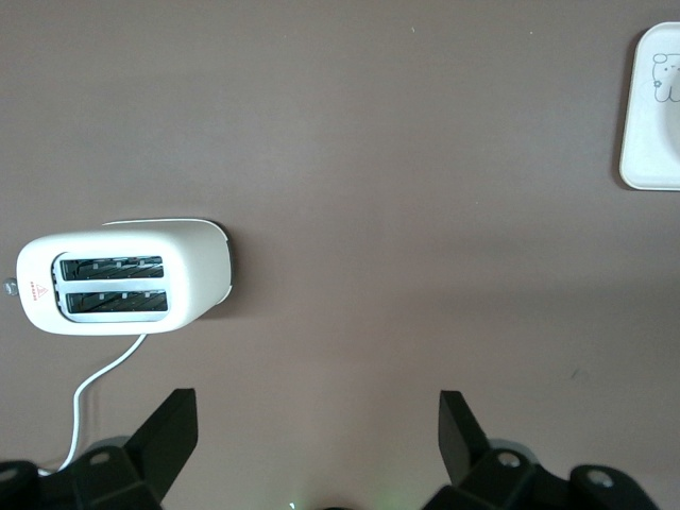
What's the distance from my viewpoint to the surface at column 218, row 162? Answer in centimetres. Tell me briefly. About 61.6 centimeters from the camera.
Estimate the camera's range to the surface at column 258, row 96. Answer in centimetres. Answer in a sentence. The surface at column 258, row 96 sits about 59.7 centimeters away.
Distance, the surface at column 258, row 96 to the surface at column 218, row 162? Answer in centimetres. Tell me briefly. Looks like 11.3 centimeters.
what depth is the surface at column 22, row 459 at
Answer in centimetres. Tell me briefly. Around 71.6 centimeters.
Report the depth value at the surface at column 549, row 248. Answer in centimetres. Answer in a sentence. The camera is 61.4 centimeters from the surface at column 549, row 248.
